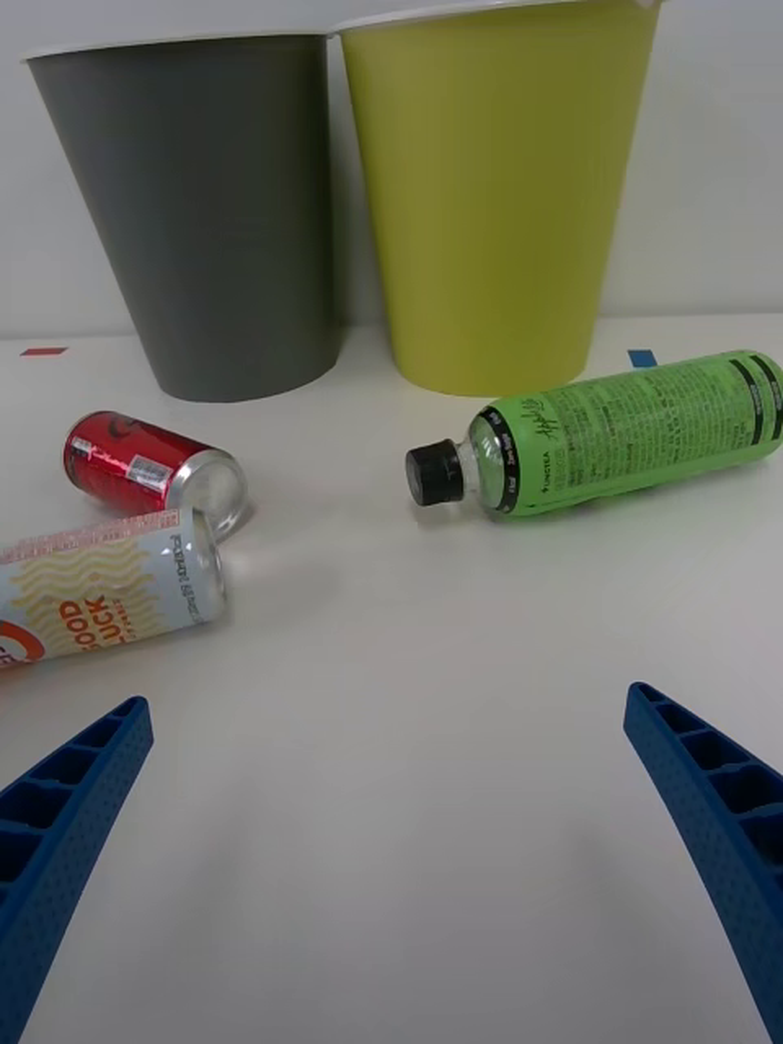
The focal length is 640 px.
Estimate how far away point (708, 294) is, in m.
0.58
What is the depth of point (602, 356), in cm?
52.2
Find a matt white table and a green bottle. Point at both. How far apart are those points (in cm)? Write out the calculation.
Matt white table: at (424, 785), depth ≈ 22.3 cm
Green bottle: at (619, 434), depth ≈ 31.5 cm
Gap in the image plane ≈ 16.9 cm
Depth gap = 31.5 - 22.3 = 9.2 cm
Distance = sqrt(gap in the image plane^2 + depth gap^2) = sqrt(16.9^2 + 9.2^2) = 19.2 cm
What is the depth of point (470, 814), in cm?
21.3
